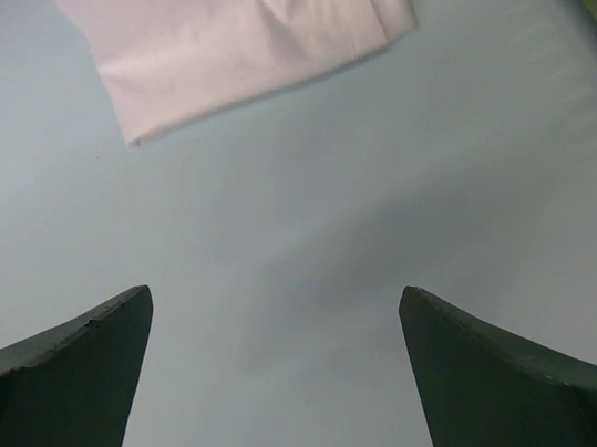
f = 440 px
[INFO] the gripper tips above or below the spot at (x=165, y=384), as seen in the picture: above
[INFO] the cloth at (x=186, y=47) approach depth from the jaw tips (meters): 0.219
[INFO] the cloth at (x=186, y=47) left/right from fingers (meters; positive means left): 0.063
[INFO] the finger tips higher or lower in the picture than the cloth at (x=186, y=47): lower
